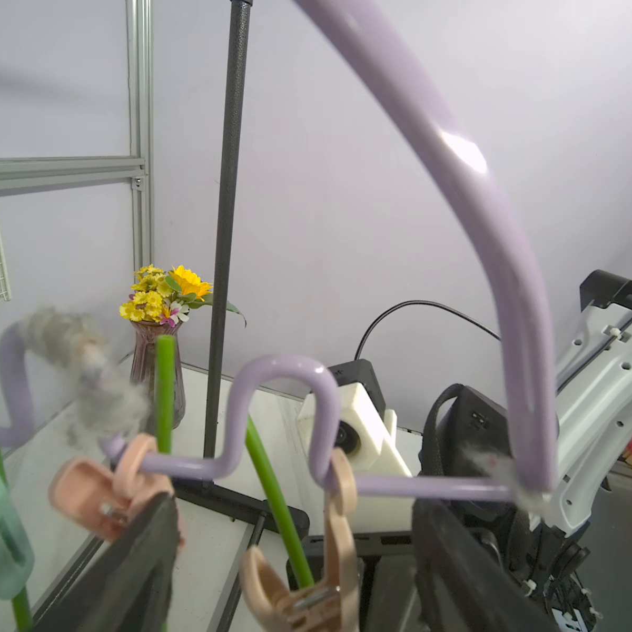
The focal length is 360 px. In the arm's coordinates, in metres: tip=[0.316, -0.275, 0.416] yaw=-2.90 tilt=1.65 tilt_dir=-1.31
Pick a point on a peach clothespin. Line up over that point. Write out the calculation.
Peach clothespin: pixel (97, 496)
Where the gripper would land: (298, 512)
Gap right in the picture ≈ -0.056 m
Gap up in the picture ≈ 0.007 m
Picture right, in the arm's axes = (cos(yaw), sin(yaw)) = (cos(-2.90), sin(-2.90)) = (-0.971, -0.239)
Picture up, in the arm's axes = (-sin(yaw), cos(yaw)) = (0.239, -0.971)
Move = gap right × picture right + gap up × picture up = -0.056 × (-0.971, -0.239) + 0.007 × (0.239, -0.971) = (0.056, 0.007) m
Target = tip + move = (0.316, -0.275) + (0.056, 0.007) = (0.372, -0.268) m
Distance to move = √(0.056² + 0.007²) = 0.056 m
Lined up before moving (within 0.02 m)? 0.056 ≥ 0.02, so no
